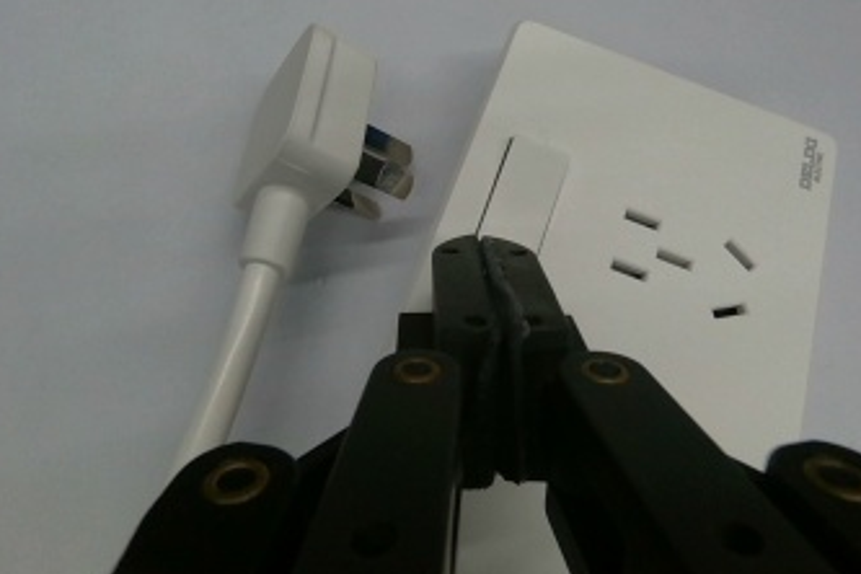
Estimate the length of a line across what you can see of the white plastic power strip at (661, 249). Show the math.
Physical size ≈ 8.3 cm
Edge pixels: (461, 173), (816, 309)
Apparent size = √((816 - 461)² + (309 - 173)²) = 380 px
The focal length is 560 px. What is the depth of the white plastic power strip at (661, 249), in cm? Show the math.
Depth = focal length · physical size / apparent size = 560 · 8.3 / 380 = 12.2 cm
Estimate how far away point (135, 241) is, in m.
0.14
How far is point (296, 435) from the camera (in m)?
0.13
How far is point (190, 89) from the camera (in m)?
0.15
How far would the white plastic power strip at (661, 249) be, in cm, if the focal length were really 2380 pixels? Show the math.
Depth = focal length · physical size / apparent size = 2380 · 8.3 / 380 = 52.0 cm
